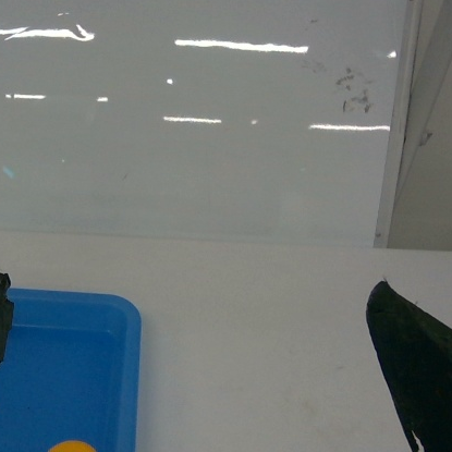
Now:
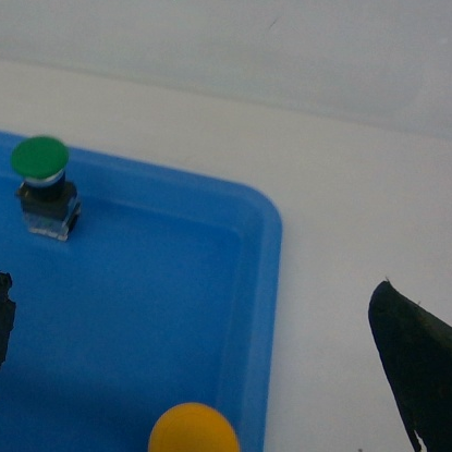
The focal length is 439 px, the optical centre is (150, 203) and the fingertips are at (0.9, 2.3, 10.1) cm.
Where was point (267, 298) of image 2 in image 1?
[131, 374]
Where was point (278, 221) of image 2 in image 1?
[138, 317]
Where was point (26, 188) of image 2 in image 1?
out of view
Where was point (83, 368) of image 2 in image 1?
out of view
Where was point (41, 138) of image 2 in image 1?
out of view
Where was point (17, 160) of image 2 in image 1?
out of view
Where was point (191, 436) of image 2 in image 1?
out of view
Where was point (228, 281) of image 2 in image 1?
[105, 371]
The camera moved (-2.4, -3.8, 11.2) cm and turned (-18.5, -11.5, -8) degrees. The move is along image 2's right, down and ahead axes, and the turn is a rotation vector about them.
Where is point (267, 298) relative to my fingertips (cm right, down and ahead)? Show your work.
In image 1: (131, 374)
Lens distortion: small
Without the rotation = (131, 374) rotated by (18.5, 11.5, 8) degrees = (206, 227)
Parallax in y = 227 - 298 = -71 px
Pixels from centre = 227 - 203 = 24 px
Depth = (focal length * move down - pixels from centre * move ahead) / parallax = (439 * (-3.8) - 24 * 11.2) / (-71) = (-1668.2 - 268.8) / (-71) = -1937 / (-71) = 27.3 cm
Right of the camera = (x - centre x) * depth / focal length = (267 - 150) * 27.3 / 439 = 7.3 cm
Down from the camera = (y - centre y) * depth / focal length = (298 - 203) * 27.3 / 439 = 5.9 cm
From the fingertips = (right, down, depth) - fingertips = (7.3, 5.9, 27.3) - (0.9, 2.3, 10.1) = (6.4, 3.6, 17.2) cm
Between the fingers? no
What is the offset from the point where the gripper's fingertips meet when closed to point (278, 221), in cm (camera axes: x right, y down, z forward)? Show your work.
In image 1: (138, 317)
Lens distortion: small
Without the rotation = (138, 317) rotated by (18.5, 11.5, 8) degrees = (221, 177)
Parallax in x = 221 - 278 = -57 px
Pixels from centre = 221 - 150 = 71 px
Depth = (focal length * move right - pixels from centre * move ahead) / parallax = (439 * (-2.4) - 71 * 11.2) / (-57) = (-1053.6 - 795.2) / (-57) = -1848.8 / (-57) = 32.4 cm
Right of the camera = (x - centre x) * depth / focal length = (278 - 150) * 32.4 / 439 = 9.4 cm
Down from the camera = (y - centre y) * depth / focal length = (221 - 203) * 32.4 / 439 = 1.3 cm
From the fingertips = (right, down, depth) - fingertips = (9.4, 1.3, 32.4) - (0.9, 2.3, 10.1) = (8.5, -1.0, 22.3) cm
Between the fingers? no
